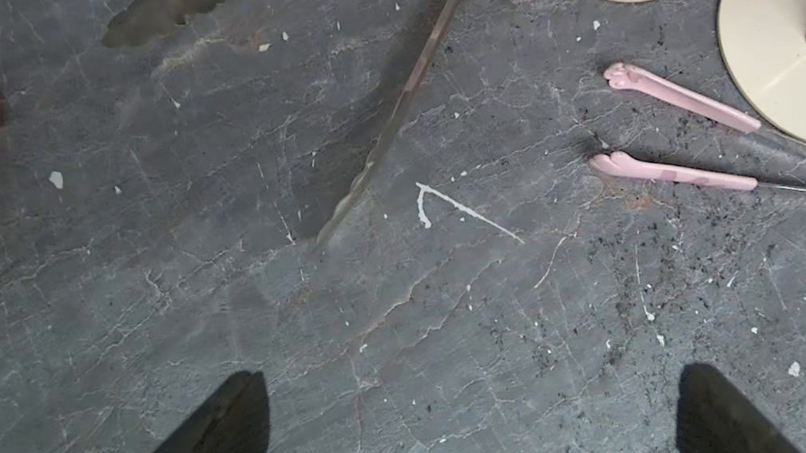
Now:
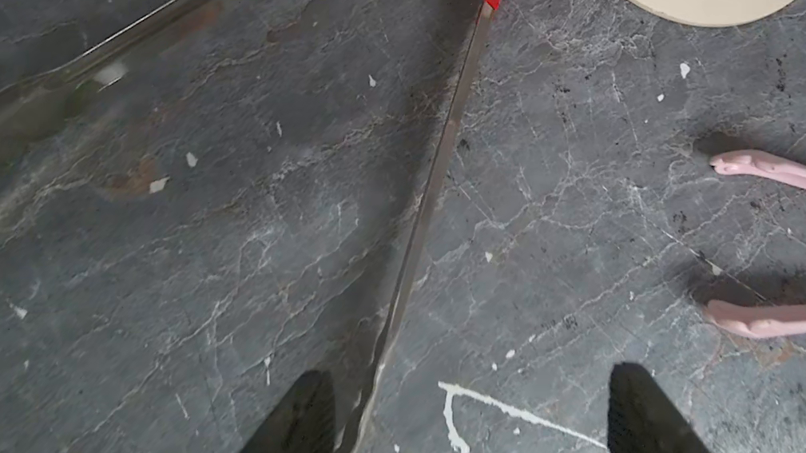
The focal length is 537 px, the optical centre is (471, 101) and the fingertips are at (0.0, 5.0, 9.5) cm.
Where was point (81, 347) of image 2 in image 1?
[207, 128]
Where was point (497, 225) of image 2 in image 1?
[464, 98]
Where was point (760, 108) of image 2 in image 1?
[645, 53]
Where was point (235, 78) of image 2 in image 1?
out of view
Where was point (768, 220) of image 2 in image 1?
[643, 121]
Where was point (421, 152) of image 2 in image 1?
[422, 48]
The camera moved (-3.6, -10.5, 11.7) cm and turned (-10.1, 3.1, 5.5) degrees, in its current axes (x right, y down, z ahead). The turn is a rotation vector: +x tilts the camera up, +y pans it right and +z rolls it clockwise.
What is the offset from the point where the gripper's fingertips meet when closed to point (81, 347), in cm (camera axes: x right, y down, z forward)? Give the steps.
In image 1: (207, 128)
Lens distortion: small
Corrected for the turn = (207, 128) rotated by (10.1, -3.1, -5.5) degrees = (169, 60)
Shift in y = 60 − 347 = -287 px
Pixels from centre = 60 − 101 = -41 px
Depth = (focal length × move down − pixels from centre × move ahead) / shift = (537 × (-10.5) − (-41) × 11.7) / (-287) = (-5638.5 − (-479.7)) / (-287) = -5158.8 / (-287) = 18.0 cm
Right of the camera ≈ -13.1 cm
Down from the camera ≈ 7.8 cm
Offset = (right, down, depth) − fingertips = (-13.1, 7.8, 18.0) − (0.0, 5.0, 9.5) = (-13.1, 2.8, 8.5) cm
Between the fingers? no
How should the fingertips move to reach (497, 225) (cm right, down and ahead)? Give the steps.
In image 1: (464, 98)
Lens distortion: small
Corrected for the turn = (464, 98) rotated by (10.1, -3.1, -5.5) degrees = (430, 4)
Shift in y = 4 − 225 = -221 px
Pixels from centre = 4 − 101 = -97 px
Depth = (focal length × move down − pixels from centre × move ahead) / shift = (537 × (-10.5) − (-97) × 11.7) / (-221) = (-5638.5 − (-1134.9)) / (-221) = -4503.6 / (-221) = 20.4 cm
Right of the camera ≈ 1.0 cm
Down from the camera ≈ 4.4 cm
Offset = (right, down, depth) − fingertips = (1.0, 4.4, 20.4) − (0.0, 5.0, 9.5) = (1.0, -0.6, 10.9) cm
Between the fingers? no
